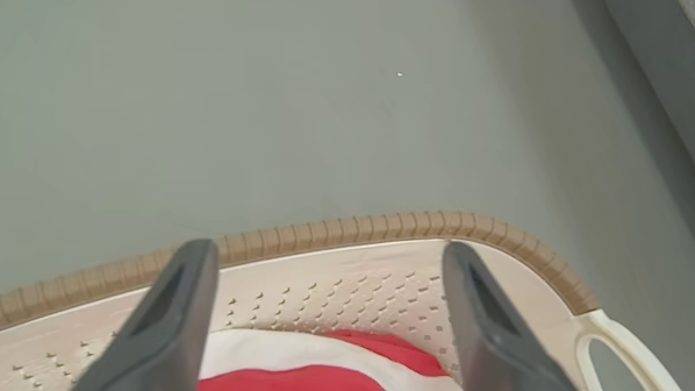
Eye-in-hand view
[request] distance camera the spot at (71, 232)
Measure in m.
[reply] roughly 0.337 metres
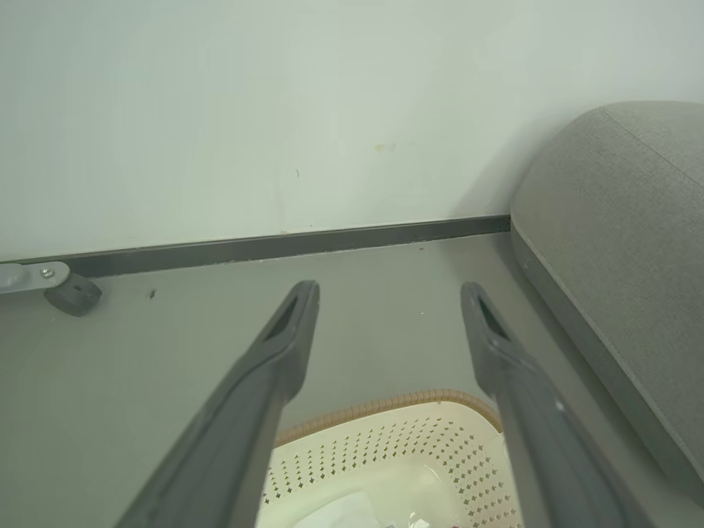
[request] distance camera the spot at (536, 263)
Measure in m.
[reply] roughly 0.549 metres
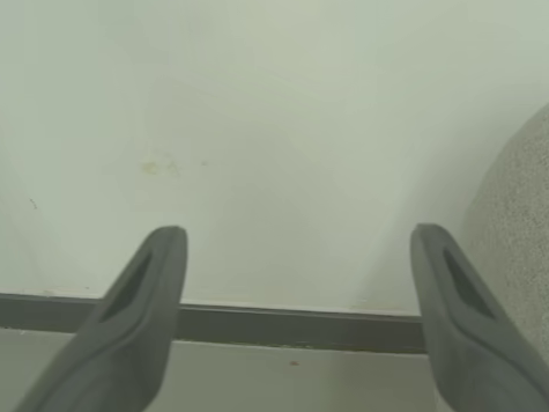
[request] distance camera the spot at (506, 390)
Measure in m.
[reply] roughly 0.073 metres
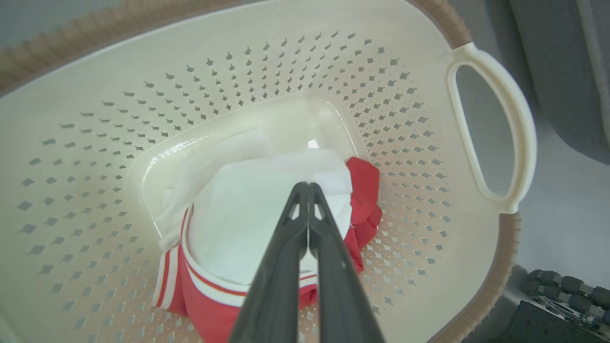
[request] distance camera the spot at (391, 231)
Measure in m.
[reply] roughly 0.244 metres
